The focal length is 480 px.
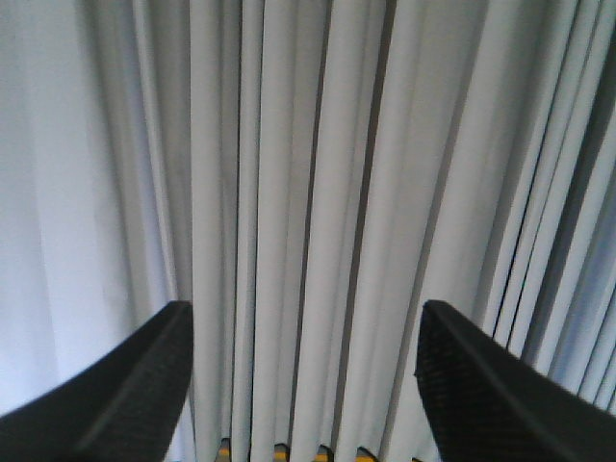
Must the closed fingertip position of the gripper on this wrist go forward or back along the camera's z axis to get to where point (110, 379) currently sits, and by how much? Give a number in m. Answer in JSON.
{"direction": "back", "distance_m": 0.040}

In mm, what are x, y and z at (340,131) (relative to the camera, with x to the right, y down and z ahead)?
(61, -158, 895)

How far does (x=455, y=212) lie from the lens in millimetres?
940

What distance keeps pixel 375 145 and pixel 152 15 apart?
454 millimetres

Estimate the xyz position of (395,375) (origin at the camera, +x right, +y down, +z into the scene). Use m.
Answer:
(0.207, 0.383, 1.140)

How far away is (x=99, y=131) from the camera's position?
0.82 metres

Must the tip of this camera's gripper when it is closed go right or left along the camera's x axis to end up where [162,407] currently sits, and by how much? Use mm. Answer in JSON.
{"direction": "left", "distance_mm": 28}

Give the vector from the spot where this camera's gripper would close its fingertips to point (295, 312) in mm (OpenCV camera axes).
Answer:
(-29, 187, 946)

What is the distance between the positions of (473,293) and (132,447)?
40.85 inches

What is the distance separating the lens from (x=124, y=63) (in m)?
0.84

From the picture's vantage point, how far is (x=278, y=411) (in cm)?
114.7

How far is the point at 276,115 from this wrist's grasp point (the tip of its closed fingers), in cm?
77.6

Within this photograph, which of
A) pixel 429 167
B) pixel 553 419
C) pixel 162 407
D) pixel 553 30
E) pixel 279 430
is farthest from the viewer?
pixel 279 430

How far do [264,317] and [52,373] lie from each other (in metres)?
0.43

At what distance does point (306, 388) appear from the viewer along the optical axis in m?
1.11

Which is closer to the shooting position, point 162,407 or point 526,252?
point 162,407

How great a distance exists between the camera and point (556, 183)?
897 mm

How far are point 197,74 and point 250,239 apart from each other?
32.8cm

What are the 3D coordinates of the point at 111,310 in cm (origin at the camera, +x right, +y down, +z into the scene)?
(-37.3, 18.1, 91.0)

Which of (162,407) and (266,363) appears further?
(266,363)

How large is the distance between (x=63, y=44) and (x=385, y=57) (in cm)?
54.4

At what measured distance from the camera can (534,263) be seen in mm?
957

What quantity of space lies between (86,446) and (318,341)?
1036 mm

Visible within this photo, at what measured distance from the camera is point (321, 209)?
3.085 feet

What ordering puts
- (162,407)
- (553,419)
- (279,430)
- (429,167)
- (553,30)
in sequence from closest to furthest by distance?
(553,419)
(162,407)
(553,30)
(429,167)
(279,430)

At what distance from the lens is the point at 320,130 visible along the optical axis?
2.930 feet

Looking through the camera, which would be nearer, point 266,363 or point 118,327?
point 118,327
